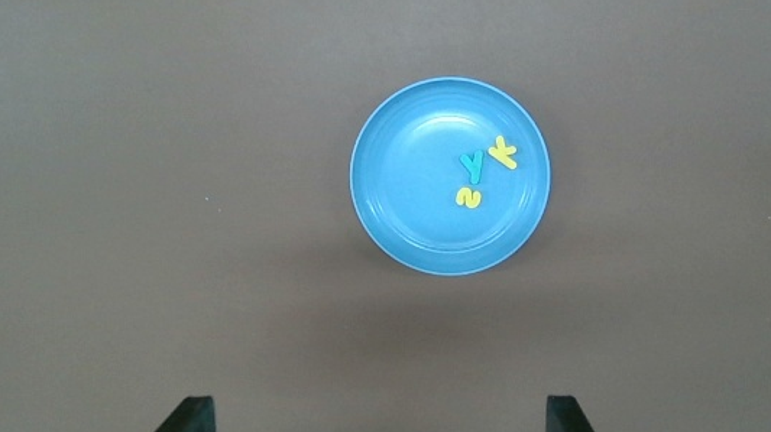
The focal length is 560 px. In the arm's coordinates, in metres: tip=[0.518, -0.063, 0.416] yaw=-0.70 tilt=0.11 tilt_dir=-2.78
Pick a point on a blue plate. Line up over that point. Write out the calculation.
Blue plate: pixel (440, 198)
Spot straight below the gripper: (430, 181)
Gap right in the image: about 0.010 m
Gap up in the image: about -0.018 m
Image right, in the arm's axes = (cos(yaw), sin(yaw)) = (cos(-0.70), sin(-0.70)) = (0.765, -0.644)
Image up, in the arm's axes = (-sin(yaw), cos(yaw)) = (0.644, 0.765)
Move = gap right * image right + gap up * image up = 0.010 * (0.765, -0.644) + (-0.018) * (0.644, 0.765) = (-0.004, -0.020) m
Target = tip + move = (0.518, -0.063) + (-0.004, -0.020) = (0.514, -0.083) m
Distance to move = sqrt((-0.004)^2 + (-0.020)^2) = 0.02040 m
Lined up before moving (within 0.02 m)? 0.02040 >= 0.02, so no
